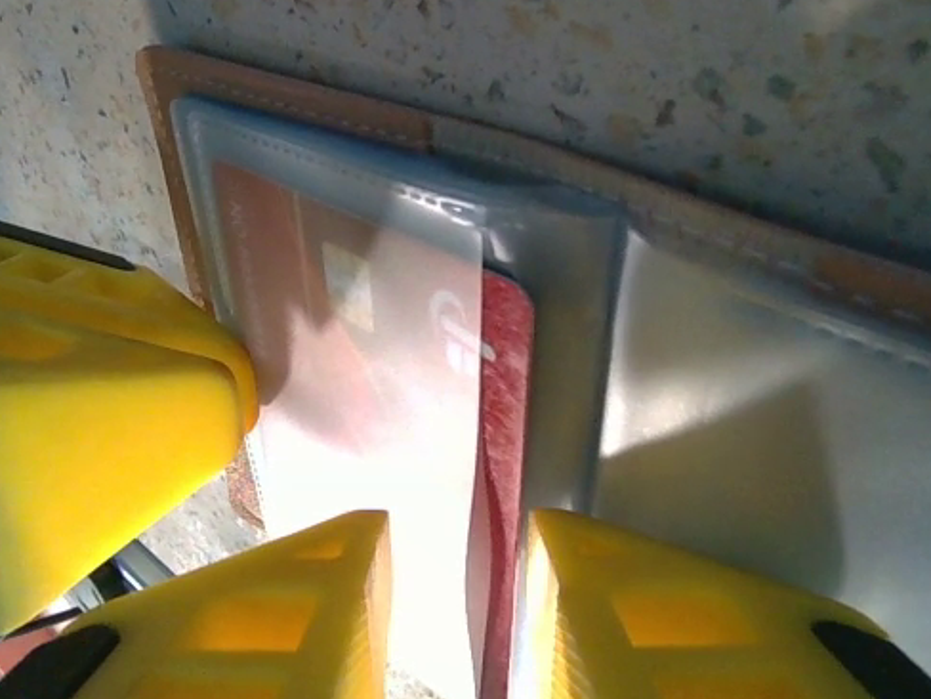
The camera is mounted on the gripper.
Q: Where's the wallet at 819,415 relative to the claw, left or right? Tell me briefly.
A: My answer: right.
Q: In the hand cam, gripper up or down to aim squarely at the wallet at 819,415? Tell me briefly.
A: Move the hand up.
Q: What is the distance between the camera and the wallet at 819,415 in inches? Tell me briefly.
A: I'd say 2.5 inches.
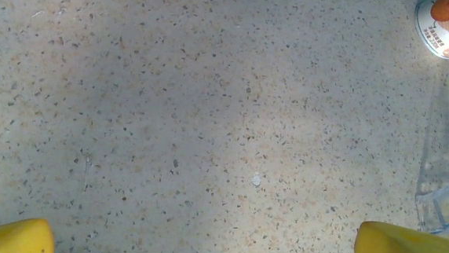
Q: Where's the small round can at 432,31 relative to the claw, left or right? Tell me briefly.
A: My answer: right.
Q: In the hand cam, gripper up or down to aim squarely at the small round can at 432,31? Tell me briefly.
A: Move the hand up.
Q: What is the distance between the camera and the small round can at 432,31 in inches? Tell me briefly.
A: I'd say 13.0 inches.
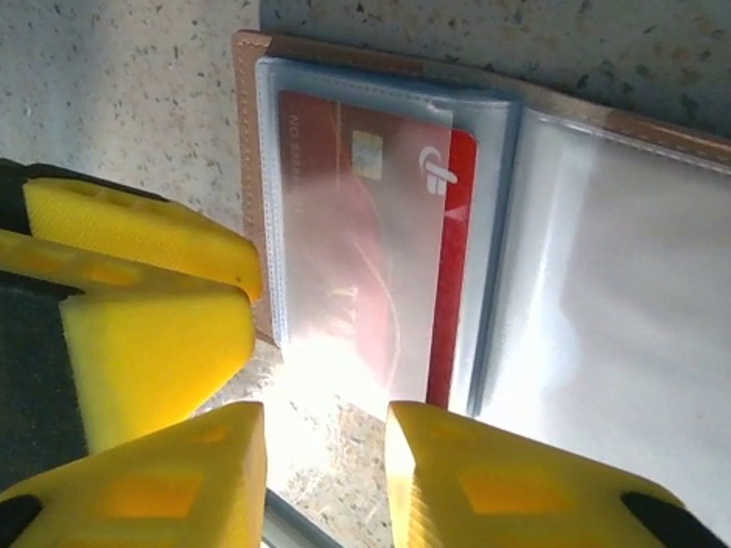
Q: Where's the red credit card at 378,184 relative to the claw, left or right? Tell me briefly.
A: My answer: right.
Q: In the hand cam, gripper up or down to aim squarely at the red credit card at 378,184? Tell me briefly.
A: Move the hand up.
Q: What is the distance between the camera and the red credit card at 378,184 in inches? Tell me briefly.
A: I'd say 5.5 inches.
